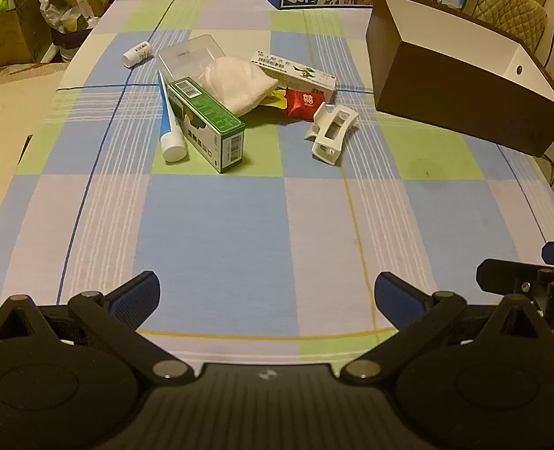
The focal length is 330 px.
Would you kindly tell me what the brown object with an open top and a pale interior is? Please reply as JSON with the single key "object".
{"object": "open box"}
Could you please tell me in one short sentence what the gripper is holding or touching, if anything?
The gripper's jaws are open and it isn't holding anything.
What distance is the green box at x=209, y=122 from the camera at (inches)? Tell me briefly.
Somewhere near 12.5 in.
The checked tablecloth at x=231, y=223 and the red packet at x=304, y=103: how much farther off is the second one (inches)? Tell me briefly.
3.0 in more distance.
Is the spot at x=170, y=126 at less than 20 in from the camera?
Yes
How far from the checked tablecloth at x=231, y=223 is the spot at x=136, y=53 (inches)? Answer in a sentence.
The distance is about 13.0 in.
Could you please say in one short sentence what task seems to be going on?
The robot seems to be getting ready to pick up items from a cluttered group on a checked cloth, perhaps to put them in a box.
